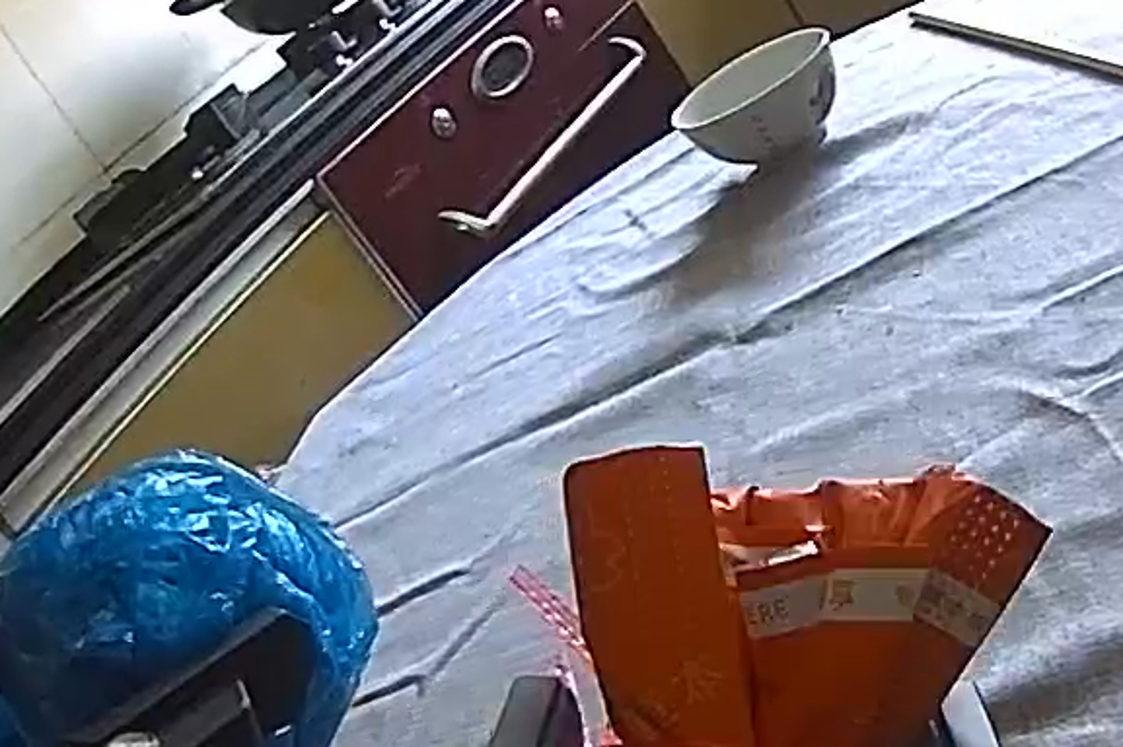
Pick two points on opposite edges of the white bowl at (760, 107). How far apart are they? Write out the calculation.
Physical span ≈ 10.2 cm
Opposite edges: (689, 142), (834, 70)
Apparent span = √((834 − 689)² + (142 − 70)²) = 162 px
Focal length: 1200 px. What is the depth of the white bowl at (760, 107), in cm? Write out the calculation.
Distance = focal length × physical span ÷ apparent span = 1200 × 10.2 ÷ 162 = 75.6 cm
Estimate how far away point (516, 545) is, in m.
0.56
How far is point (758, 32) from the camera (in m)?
1.72
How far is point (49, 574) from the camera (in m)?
0.19
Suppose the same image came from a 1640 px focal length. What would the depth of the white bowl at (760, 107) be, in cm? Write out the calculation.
Distance = focal length × physical span ÷ apparent span = 1640 × 10.2 ÷ 162 = 103.3 cm
